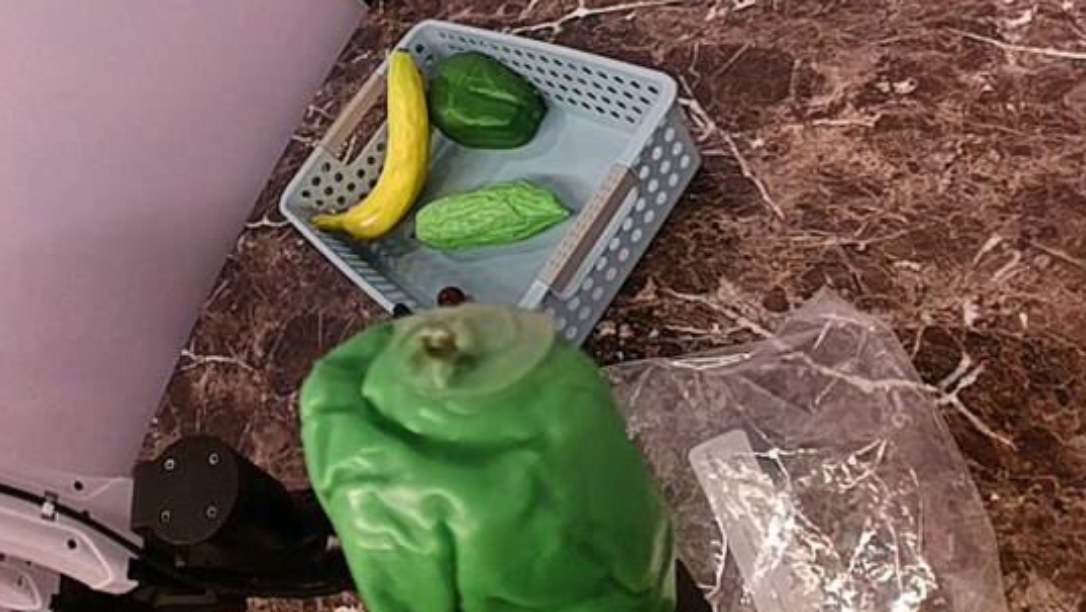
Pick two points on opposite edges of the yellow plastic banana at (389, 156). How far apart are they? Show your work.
True span ≈ 13.3 cm
Edge pixels: (352, 235), (423, 86)
Apparent span = √((423 - 352)² + (235 - 86)²) = 165 px
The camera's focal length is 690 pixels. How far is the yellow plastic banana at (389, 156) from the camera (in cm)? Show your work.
Distance from the camera = focal length · true span / apparent span = 690 · 13.3 / 165 = 55.6 cm
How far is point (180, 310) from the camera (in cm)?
72.5
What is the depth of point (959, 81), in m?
0.387
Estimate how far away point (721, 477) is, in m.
0.354
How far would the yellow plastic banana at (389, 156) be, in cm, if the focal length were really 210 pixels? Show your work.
Distance from the camera = focal length · true span / apparent span = 210 · 13.3 / 165 = 16.9 cm
